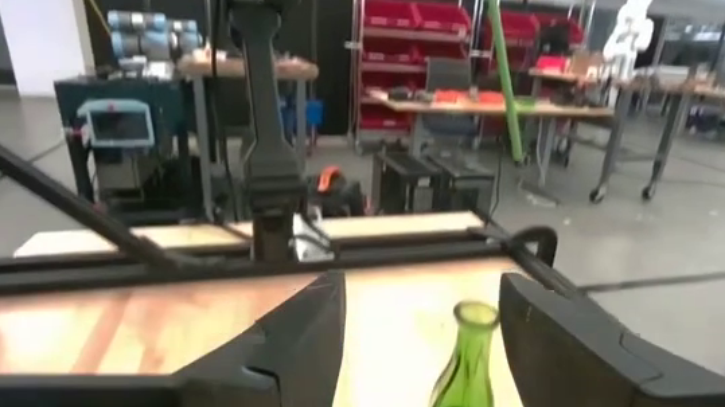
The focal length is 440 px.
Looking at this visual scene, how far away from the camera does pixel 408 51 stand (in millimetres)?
4320

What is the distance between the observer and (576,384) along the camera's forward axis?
6.9 cm

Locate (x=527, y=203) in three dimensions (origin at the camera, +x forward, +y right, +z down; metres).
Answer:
(3.336, 1.297, 0.000)

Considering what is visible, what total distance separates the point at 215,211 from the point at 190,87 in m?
0.77

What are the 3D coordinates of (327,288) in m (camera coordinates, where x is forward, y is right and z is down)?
(0.091, -0.007, 0.018)

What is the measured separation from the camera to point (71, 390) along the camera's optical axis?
0.115ft

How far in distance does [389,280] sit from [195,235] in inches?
12.38

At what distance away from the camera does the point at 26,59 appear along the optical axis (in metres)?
4.62

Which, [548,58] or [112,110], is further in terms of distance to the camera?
[548,58]

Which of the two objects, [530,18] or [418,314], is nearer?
[418,314]

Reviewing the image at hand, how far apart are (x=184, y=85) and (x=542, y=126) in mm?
2740

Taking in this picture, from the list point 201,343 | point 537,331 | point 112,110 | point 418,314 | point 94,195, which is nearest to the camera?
point 537,331

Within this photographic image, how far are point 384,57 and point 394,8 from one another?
0.46 meters

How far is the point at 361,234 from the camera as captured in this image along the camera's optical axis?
2.327 feet

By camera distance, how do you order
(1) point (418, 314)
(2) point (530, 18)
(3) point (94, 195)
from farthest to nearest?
(2) point (530, 18) > (3) point (94, 195) > (1) point (418, 314)

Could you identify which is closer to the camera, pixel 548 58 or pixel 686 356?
pixel 686 356

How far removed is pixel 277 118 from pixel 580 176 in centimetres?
416.3

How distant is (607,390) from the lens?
0.06 m

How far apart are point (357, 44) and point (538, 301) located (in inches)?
174.14

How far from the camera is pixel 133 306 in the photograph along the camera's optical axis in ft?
1.73

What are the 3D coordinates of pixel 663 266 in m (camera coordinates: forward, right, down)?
(2.434, 1.767, 0.370)

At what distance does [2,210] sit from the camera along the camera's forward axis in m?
2.76

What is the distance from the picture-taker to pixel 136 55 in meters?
2.34
